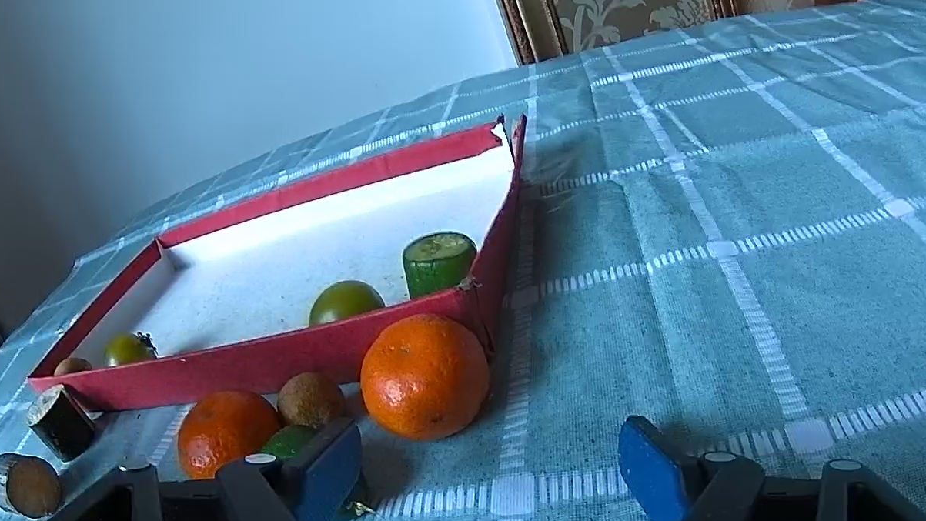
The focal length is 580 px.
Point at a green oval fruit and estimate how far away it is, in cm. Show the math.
Position in the image: (349, 297)
Endpoints: (310, 309), (376, 290)
Size in pixels = √((376 − 310)² + (309 − 290)²) = 69 px
Actual size ≈ 3.1 cm
Distance from the camera = focal length × actual size ÷ size in pixels = 580 × 3.1 ÷ 69 = 26.1 cm
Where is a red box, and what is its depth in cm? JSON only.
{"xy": [225, 290], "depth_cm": 37.3}
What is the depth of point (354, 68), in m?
0.898
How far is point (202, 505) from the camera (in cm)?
8.1
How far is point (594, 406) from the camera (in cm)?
18.7
